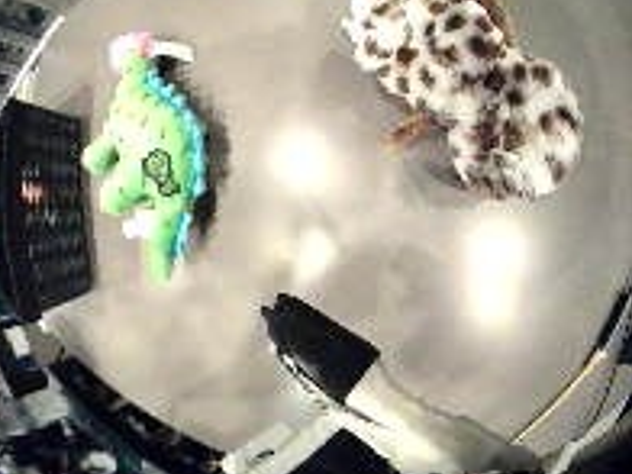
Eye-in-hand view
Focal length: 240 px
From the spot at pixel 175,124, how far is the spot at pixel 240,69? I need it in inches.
around 4 inches
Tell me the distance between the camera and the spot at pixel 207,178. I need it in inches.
around 9 inches
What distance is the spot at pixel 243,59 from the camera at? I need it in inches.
around 8 inches
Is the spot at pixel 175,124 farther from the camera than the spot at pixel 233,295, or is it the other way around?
the spot at pixel 233,295
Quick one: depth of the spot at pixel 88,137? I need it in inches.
around 10 inches
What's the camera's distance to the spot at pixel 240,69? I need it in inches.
around 8 inches
